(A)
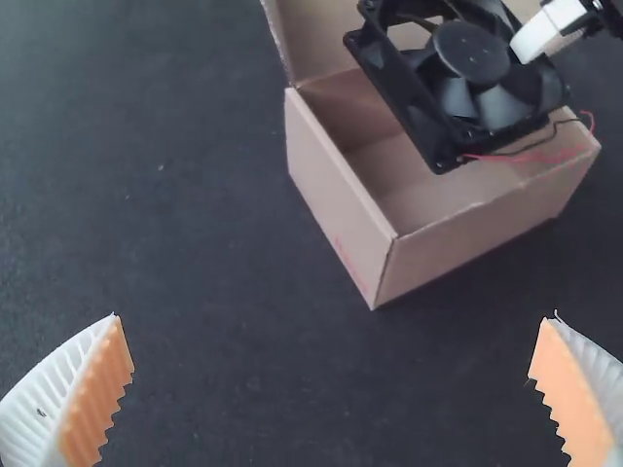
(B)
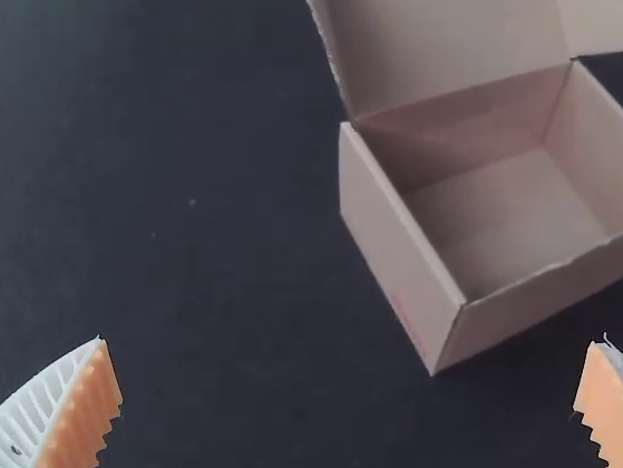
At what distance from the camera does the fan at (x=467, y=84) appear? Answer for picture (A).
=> Maybe 240 mm.
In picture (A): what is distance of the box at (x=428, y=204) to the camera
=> Close to 393 mm.
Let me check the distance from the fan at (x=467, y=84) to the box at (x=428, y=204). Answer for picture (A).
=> ~160 mm
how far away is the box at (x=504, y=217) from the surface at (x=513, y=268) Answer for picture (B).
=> 39 mm or so.
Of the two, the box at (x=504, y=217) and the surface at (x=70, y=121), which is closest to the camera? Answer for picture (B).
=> Pretty sure it's the box at (x=504, y=217).
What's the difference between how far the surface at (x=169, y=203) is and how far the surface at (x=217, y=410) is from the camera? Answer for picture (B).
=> It's 79 mm deeper.
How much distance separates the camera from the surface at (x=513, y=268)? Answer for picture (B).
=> Roughly 381 mm.
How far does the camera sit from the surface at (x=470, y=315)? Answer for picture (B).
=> 281 mm or so.
